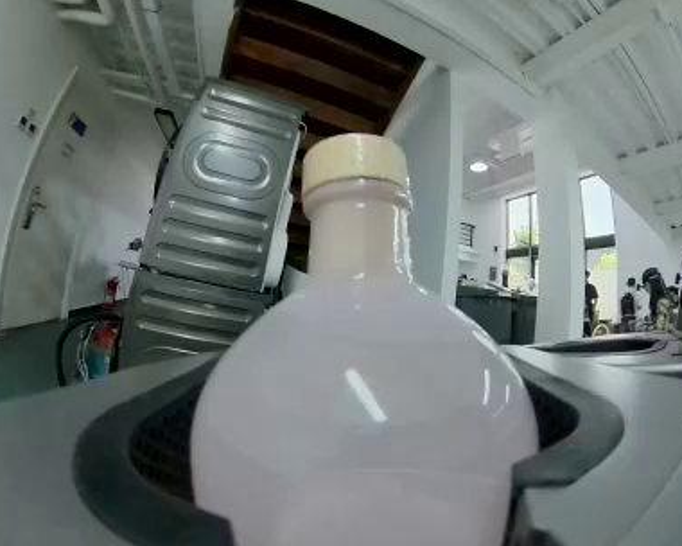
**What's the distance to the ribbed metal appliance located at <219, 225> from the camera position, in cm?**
97.1 cm

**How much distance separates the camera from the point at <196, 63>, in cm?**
180.5 cm

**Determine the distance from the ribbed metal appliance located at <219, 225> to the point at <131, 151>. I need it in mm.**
2550 mm

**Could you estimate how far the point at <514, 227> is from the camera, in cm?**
494.2 cm

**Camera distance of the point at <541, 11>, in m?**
0.870 m

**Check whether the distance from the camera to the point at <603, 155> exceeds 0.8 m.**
yes

